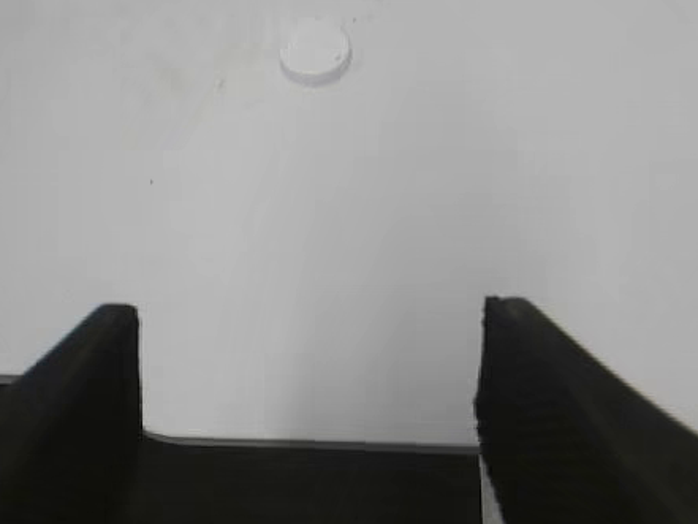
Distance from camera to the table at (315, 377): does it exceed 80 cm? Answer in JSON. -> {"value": false}
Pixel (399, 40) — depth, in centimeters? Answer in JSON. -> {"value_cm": 43.0}
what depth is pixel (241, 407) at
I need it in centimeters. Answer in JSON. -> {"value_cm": 34.5}
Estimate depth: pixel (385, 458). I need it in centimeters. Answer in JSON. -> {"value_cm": 34.9}
